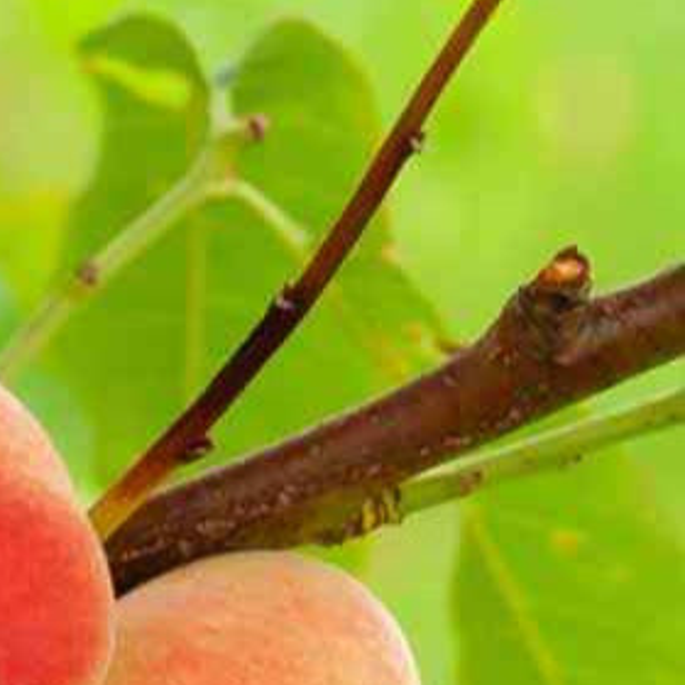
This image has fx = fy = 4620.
<question>how far the leaf at pixel <228, 250> from the twig at pixel <130, 243>
Give it in metres.</question>
<answer>Around 0.053 metres.</answer>
<question>What's the depth of the leaf at pixel <228, 250> in this frame? Give it in metres.</question>
<answer>Around 0.571 metres.</answer>
